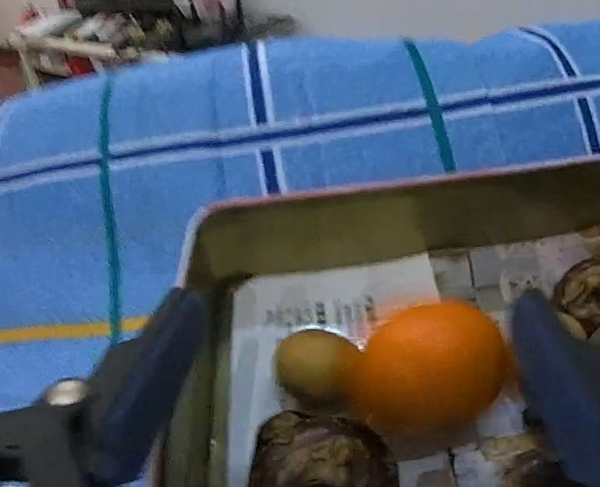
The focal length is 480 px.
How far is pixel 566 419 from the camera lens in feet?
0.233

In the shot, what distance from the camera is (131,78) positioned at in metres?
0.229

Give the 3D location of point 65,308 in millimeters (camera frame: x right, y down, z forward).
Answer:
(-108, 33, 200)

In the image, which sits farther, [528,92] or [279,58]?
[279,58]

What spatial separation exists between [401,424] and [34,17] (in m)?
2.563

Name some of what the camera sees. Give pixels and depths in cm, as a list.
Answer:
- open metal tin [407, 187]: 16.6 cm
- brown fruit [321, 475]: 11.6 cm
- blue checked cloth [56, 199]: 21.4 cm
- small yellow-green fruit [314, 362]: 14.9 cm
- large orange [431, 366]: 12.0 cm

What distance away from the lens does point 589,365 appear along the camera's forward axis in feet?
0.237

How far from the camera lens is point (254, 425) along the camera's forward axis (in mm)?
158

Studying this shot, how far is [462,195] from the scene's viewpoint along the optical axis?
170 mm

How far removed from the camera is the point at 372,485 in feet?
0.379

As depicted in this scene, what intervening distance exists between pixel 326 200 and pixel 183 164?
79mm

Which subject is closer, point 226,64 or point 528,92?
point 528,92

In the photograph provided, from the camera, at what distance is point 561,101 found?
197 millimetres

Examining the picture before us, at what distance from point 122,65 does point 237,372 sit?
4.934 feet

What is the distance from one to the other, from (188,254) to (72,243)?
0.301ft

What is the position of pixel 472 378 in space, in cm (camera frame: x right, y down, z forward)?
(4.5, 3.7, 11.8)

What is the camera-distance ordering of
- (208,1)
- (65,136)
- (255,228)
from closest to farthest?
(255,228)
(65,136)
(208,1)

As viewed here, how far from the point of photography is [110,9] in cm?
168.4
